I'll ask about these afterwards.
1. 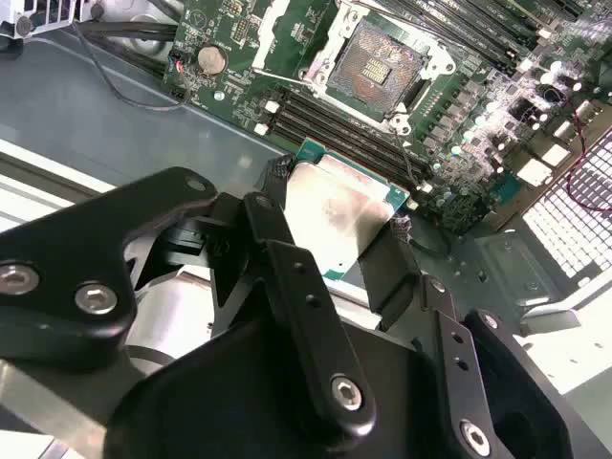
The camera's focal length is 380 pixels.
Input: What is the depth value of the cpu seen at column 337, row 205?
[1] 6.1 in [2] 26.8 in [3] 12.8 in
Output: [1] 6.1 in
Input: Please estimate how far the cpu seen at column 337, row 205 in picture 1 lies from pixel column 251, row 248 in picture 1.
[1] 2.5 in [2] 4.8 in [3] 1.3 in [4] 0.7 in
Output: [1] 2.5 in
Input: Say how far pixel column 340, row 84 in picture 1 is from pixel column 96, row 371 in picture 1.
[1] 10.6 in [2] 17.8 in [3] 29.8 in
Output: [1] 10.6 in
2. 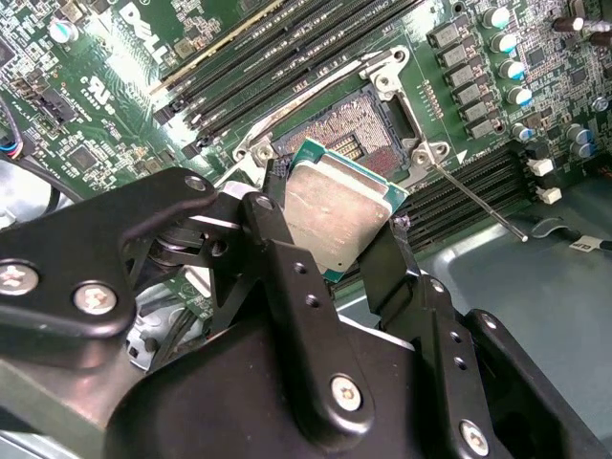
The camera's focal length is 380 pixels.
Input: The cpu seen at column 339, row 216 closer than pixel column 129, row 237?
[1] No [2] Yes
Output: [1] No
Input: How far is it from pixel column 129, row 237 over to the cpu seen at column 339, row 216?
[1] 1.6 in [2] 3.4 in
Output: [2] 3.4 in
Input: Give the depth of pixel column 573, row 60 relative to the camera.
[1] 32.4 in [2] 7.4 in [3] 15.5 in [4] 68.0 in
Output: [2] 7.4 in
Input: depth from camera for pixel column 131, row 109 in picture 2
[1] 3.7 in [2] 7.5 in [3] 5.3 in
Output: [2] 7.5 in
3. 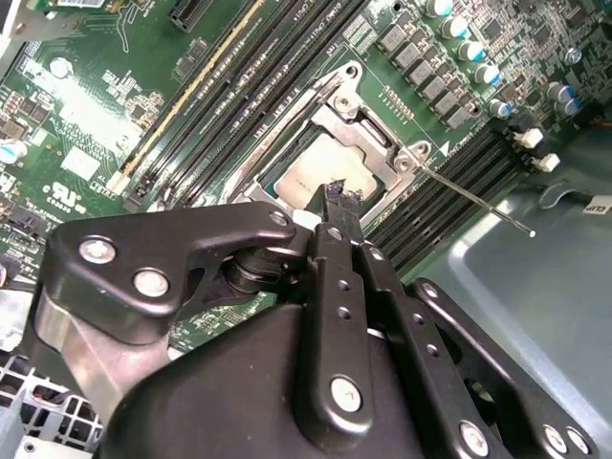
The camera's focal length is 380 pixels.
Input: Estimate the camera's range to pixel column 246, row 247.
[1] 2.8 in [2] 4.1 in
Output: [2] 4.1 in
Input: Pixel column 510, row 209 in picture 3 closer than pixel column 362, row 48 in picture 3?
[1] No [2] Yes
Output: [1] No
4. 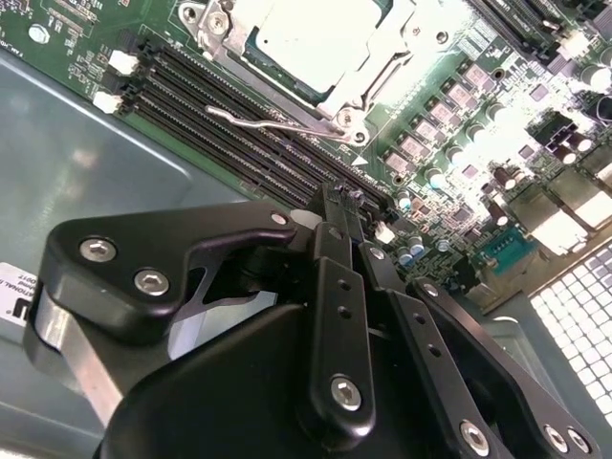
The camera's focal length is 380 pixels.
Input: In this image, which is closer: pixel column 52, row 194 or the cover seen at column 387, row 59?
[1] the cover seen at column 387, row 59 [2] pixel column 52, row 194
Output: [1] the cover seen at column 387, row 59
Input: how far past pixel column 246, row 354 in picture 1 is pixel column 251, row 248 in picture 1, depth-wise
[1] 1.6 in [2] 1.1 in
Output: [2] 1.1 in
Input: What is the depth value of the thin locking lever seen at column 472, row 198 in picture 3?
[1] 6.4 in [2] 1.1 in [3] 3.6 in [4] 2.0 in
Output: [1] 6.4 in
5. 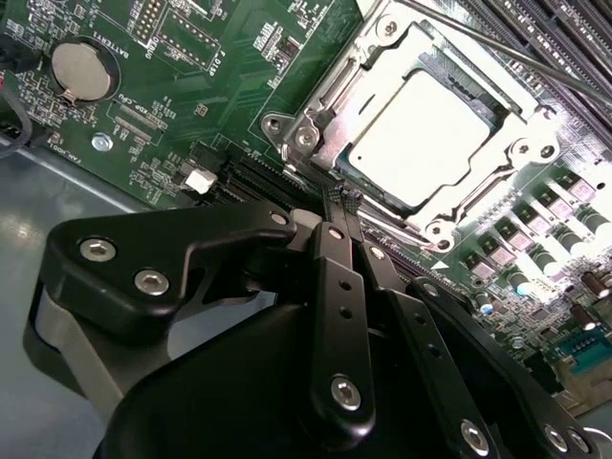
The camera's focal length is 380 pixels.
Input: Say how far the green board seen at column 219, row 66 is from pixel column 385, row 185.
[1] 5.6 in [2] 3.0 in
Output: [2] 3.0 in
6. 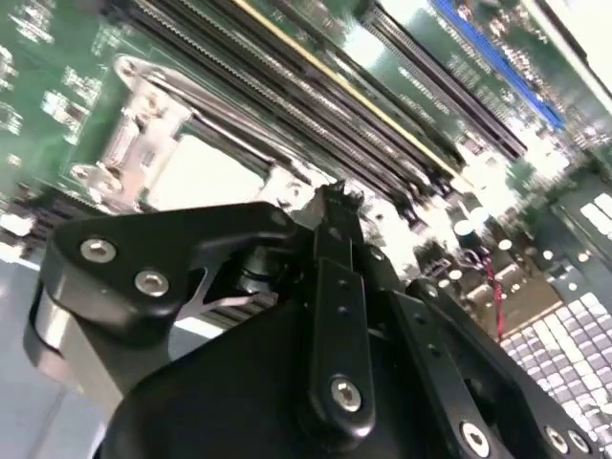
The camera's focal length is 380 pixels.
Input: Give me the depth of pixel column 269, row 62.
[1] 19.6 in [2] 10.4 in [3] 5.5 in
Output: [3] 5.5 in
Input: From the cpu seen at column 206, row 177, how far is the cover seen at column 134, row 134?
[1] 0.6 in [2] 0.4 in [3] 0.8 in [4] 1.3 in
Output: [4] 1.3 in
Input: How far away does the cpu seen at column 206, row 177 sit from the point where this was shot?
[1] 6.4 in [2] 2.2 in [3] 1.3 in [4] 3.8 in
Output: [1] 6.4 in
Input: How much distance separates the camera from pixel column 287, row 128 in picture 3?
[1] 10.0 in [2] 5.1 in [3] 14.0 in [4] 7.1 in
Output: [4] 7.1 in
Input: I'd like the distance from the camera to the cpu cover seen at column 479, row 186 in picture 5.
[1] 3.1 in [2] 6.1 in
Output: [2] 6.1 in
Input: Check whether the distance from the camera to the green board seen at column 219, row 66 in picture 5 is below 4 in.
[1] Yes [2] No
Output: [2] No
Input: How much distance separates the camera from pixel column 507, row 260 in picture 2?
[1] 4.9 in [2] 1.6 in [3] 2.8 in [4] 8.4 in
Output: [4] 8.4 in
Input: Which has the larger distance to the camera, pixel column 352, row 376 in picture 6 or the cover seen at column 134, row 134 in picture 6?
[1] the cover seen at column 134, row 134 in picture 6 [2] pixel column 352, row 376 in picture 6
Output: [1] the cover seen at column 134, row 134 in picture 6
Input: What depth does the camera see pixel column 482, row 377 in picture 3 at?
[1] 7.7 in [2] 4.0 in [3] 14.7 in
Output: [2] 4.0 in
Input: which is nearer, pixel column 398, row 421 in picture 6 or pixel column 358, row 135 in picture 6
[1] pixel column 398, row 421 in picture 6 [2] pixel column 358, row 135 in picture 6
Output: [1] pixel column 398, row 421 in picture 6
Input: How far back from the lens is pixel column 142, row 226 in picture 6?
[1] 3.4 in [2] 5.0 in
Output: [1] 3.4 in
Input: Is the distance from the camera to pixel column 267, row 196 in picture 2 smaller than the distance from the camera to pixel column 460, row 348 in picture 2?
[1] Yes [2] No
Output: [2] No
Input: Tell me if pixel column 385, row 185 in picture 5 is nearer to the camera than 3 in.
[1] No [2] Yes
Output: [1] No
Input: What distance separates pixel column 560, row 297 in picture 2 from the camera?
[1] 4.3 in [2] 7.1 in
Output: [2] 7.1 in
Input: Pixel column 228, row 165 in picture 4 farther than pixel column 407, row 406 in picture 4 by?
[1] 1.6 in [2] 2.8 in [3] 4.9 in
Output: [3] 4.9 in
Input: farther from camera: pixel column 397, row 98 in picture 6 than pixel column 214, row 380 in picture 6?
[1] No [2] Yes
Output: [2] Yes
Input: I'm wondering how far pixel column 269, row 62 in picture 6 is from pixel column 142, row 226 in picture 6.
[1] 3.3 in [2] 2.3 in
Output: [1] 3.3 in
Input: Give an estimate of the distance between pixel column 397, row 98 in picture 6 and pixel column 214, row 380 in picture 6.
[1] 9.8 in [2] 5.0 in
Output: [2] 5.0 in
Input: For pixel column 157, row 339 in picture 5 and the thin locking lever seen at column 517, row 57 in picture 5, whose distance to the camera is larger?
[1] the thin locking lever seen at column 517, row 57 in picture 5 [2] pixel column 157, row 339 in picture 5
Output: [1] the thin locking lever seen at column 517, row 57 in picture 5
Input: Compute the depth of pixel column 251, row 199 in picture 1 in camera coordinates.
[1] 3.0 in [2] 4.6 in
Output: [2] 4.6 in
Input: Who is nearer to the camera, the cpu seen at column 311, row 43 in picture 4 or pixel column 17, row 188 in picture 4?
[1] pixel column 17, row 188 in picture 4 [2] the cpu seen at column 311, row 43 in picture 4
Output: [2] the cpu seen at column 311, row 43 in picture 4
